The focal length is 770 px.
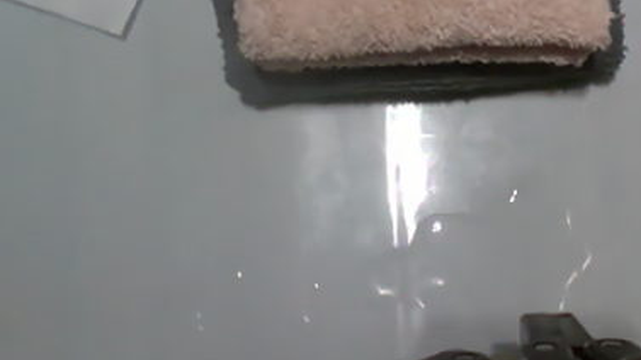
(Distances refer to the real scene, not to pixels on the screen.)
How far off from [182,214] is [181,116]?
50 mm

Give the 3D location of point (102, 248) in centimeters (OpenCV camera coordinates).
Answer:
(-10.7, 3.4, 40.1)

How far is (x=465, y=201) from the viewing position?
381mm

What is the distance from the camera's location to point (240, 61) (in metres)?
0.363

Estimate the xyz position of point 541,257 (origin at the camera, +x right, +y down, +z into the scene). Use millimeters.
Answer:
(110, 39, 374)

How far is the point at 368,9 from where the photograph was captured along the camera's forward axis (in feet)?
1.036

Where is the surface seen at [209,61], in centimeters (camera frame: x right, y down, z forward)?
(-5.6, -6.1, 40.3)

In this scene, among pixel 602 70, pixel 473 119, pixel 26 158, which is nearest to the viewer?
pixel 602 70

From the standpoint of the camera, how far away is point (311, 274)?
0.388 m

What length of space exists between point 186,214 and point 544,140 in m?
0.184

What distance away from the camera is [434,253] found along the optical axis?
381 millimetres

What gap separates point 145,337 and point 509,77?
0.716ft

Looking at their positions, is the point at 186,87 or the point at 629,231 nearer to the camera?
the point at 629,231

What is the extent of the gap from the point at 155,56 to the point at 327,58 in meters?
0.116

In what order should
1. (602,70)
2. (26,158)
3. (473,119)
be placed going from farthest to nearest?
(26,158)
(473,119)
(602,70)

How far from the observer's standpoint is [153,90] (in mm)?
405

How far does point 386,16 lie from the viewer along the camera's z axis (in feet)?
1.035

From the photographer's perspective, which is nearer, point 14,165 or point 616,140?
point 616,140

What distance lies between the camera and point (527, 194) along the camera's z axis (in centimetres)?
37.7

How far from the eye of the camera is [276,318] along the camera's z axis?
0.388 meters

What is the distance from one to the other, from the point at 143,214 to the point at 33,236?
0.055 metres

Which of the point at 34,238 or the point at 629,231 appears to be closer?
the point at 629,231

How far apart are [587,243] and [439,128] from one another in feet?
0.308
